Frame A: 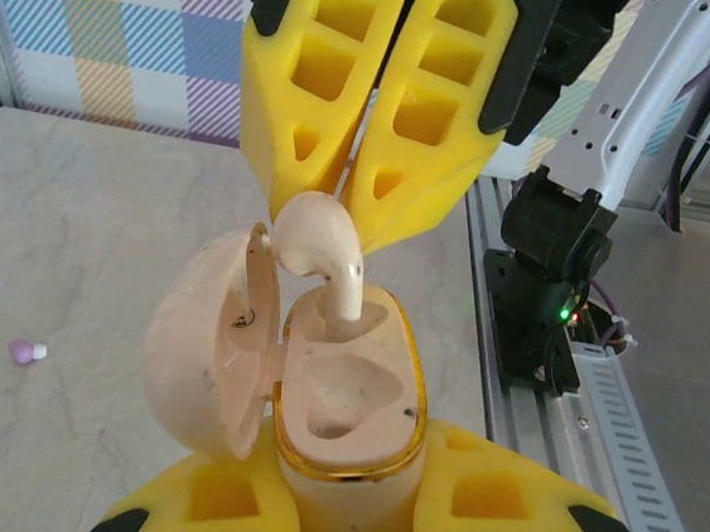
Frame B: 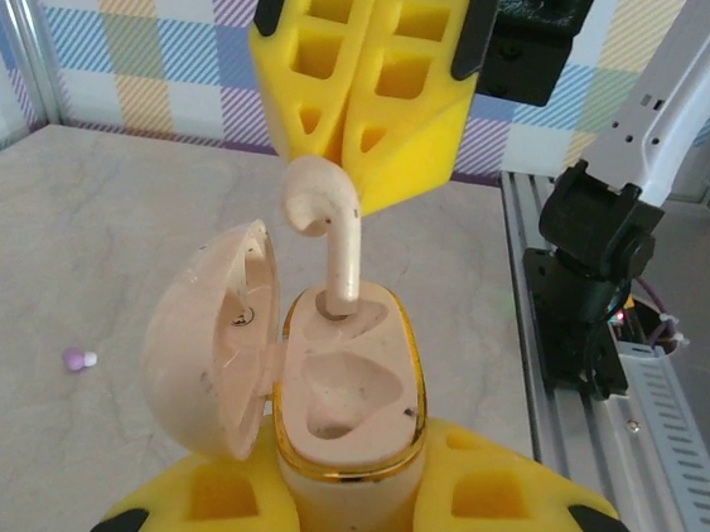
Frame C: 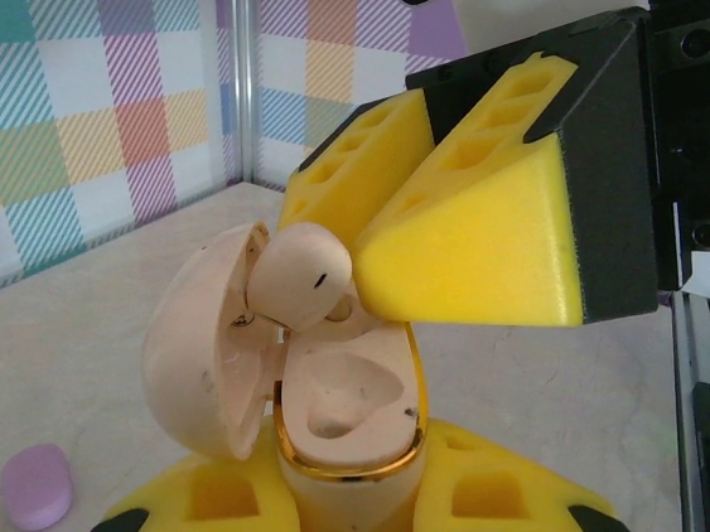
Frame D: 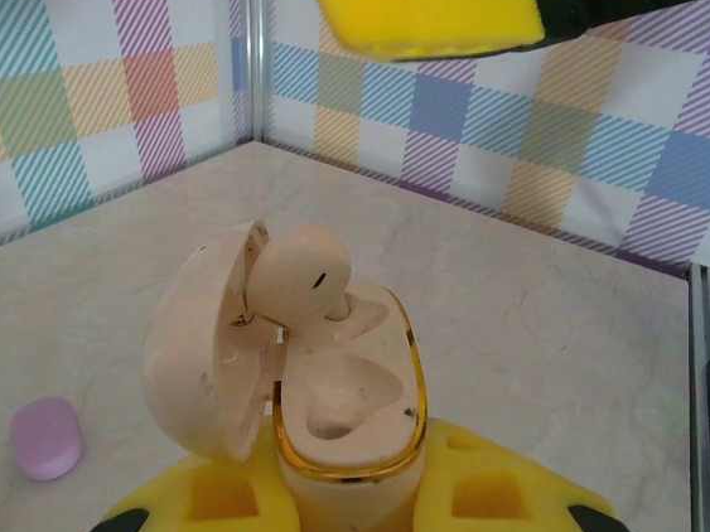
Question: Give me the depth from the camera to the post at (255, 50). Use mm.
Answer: roughly 837mm

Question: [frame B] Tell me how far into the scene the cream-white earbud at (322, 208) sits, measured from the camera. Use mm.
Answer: roughly 90mm

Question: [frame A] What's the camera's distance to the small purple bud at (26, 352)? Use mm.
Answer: roughly 379mm

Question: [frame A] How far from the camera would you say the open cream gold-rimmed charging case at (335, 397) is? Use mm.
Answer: roughly 75mm

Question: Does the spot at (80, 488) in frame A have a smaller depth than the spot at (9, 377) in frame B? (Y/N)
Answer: Y

